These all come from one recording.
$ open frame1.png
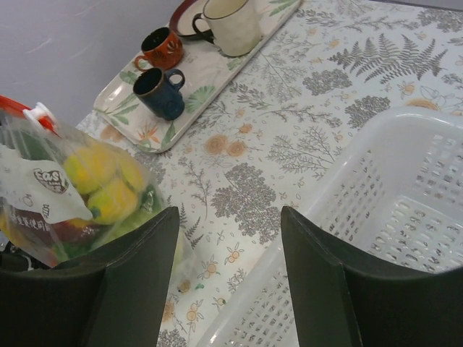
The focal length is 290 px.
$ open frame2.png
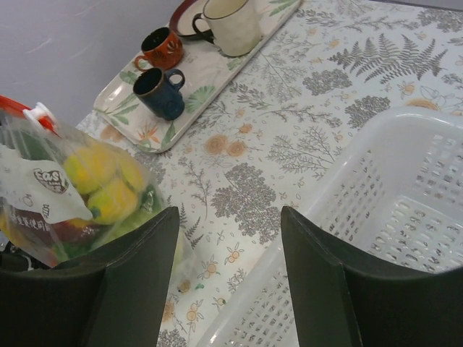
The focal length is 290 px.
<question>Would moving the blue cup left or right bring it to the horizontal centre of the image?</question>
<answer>right</answer>
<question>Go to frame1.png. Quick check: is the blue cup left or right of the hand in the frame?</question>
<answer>left</answer>
